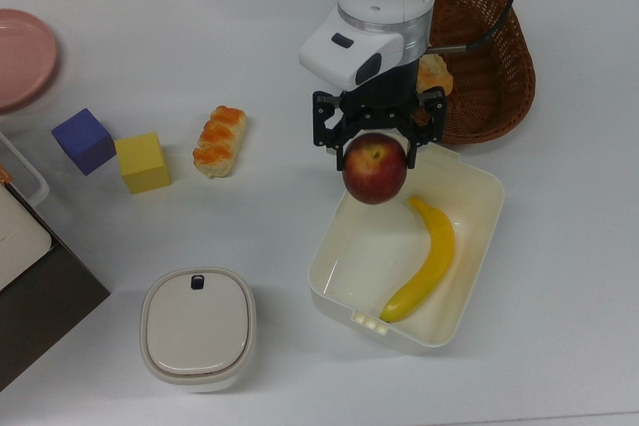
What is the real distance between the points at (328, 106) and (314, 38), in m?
0.11
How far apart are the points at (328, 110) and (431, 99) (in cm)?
10.9
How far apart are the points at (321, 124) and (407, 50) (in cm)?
14.0
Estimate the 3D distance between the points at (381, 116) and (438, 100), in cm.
6.1
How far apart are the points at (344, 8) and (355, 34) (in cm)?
2.7
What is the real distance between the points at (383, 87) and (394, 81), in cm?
1.2
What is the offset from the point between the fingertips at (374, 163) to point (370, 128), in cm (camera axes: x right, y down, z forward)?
-1.1, -3.7, -5.7
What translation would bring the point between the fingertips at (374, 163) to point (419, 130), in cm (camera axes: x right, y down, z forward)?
4.6, -3.6, -3.8
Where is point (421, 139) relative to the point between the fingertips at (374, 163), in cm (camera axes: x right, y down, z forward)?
4.6, -2.5, -4.6
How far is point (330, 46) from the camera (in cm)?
52.9
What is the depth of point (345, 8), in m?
0.53
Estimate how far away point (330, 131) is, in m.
0.67
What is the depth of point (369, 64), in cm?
52.2
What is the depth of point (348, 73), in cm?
51.2
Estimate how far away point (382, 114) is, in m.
0.64
